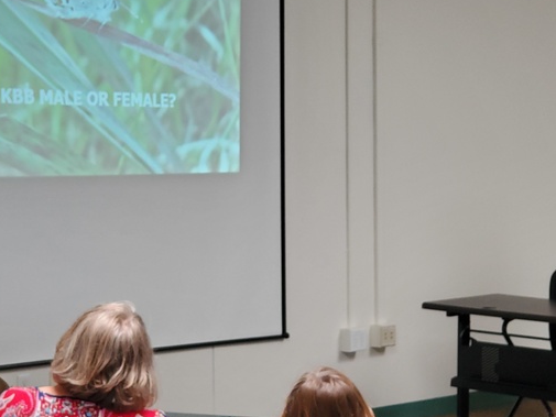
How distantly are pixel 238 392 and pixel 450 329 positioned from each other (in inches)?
59.0

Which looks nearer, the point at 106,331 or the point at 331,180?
the point at 106,331

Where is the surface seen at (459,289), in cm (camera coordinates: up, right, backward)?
(-46, 102, -701)

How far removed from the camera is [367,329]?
662 cm

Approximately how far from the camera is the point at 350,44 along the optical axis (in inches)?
255

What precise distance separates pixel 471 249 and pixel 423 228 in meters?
0.41

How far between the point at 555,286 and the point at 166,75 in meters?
2.21

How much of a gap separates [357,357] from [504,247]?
123 cm

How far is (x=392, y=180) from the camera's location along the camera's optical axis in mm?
6671

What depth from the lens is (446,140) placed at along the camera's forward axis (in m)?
6.90

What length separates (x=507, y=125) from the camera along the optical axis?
7.16 metres

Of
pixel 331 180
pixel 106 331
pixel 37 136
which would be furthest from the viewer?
pixel 331 180

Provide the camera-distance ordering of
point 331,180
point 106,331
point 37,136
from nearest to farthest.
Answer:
point 106,331
point 37,136
point 331,180

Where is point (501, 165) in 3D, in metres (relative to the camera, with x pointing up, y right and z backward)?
(0.25, 1.28, -7.16)

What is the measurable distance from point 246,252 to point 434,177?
1344 mm

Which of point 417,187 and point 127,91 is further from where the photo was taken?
point 417,187

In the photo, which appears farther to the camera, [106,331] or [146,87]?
[146,87]

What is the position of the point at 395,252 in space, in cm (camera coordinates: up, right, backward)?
(-24, 63, -670)

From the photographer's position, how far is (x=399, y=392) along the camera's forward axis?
266 inches

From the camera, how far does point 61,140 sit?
5393 millimetres

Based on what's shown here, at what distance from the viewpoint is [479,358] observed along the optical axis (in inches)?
242

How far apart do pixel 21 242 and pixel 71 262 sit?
25 centimetres

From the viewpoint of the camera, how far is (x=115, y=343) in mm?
2920
